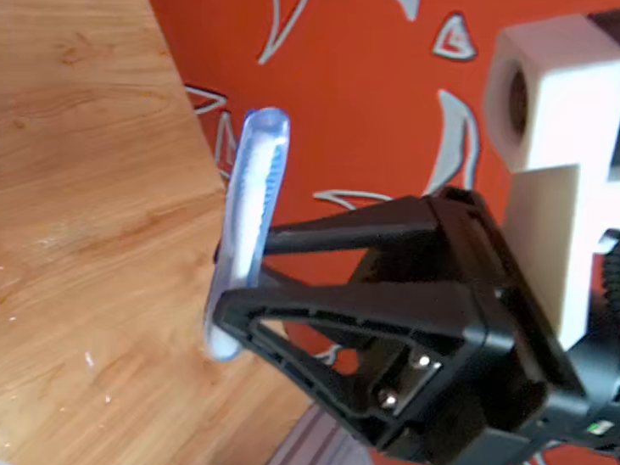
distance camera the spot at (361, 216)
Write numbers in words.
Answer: two hundred thirty-nine millimetres
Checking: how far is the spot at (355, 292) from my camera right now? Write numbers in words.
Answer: two hundred eleven millimetres
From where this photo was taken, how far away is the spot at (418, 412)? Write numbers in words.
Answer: two hundred twenty-seven millimetres
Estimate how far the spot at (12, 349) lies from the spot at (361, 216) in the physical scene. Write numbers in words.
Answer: two hundred sixty-nine millimetres
